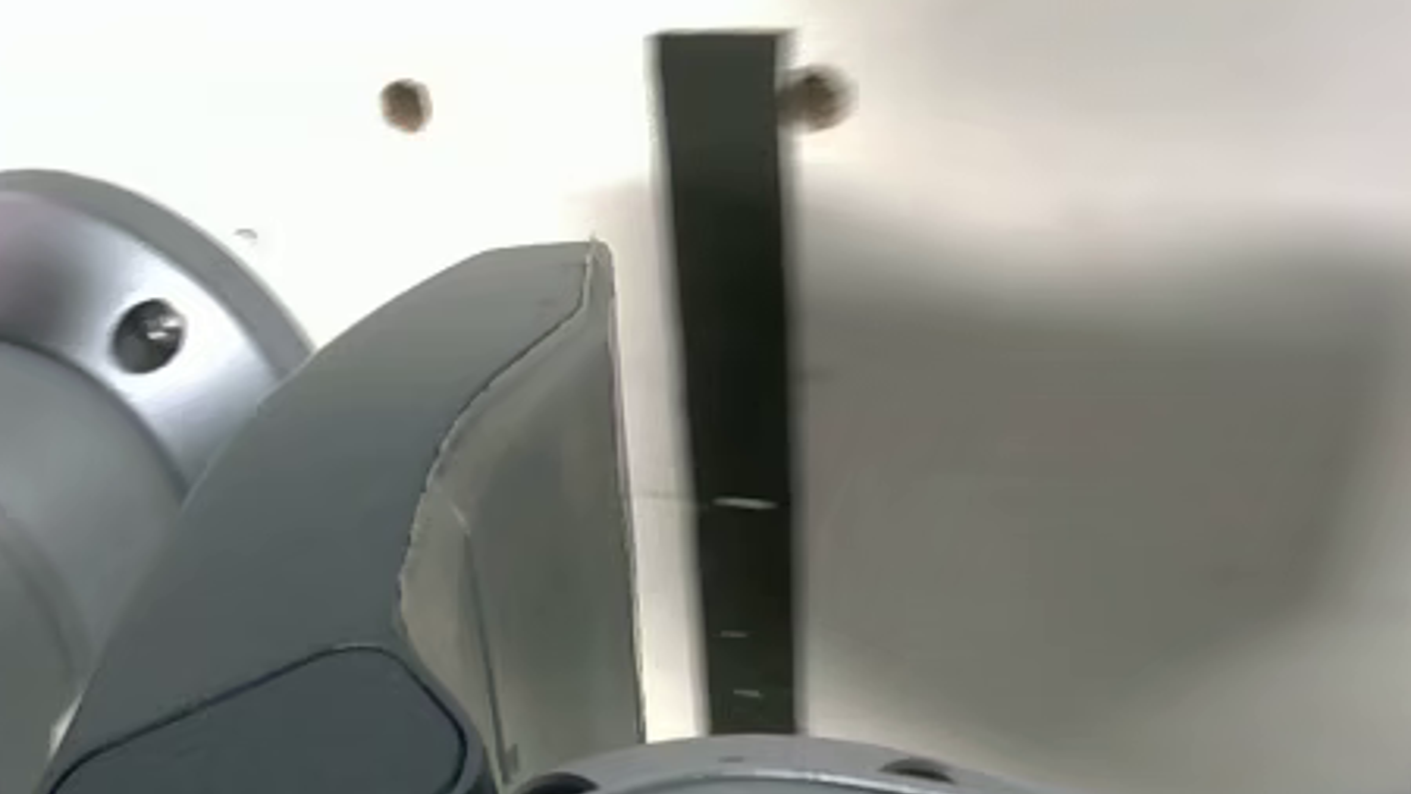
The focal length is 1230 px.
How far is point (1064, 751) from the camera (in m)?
0.220
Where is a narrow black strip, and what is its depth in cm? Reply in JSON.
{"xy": [716, 76], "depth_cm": 17.7}
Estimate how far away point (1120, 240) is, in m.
0.172
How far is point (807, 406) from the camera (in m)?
0.200
